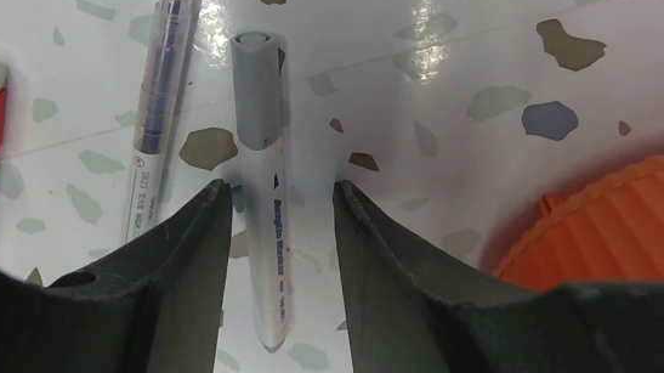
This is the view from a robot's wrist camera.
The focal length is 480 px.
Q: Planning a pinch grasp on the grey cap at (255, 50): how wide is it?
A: 1.3 centimeters.
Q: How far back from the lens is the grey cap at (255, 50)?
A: 12.2 centimeters.
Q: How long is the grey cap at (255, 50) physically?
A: 3.3 centimeters.
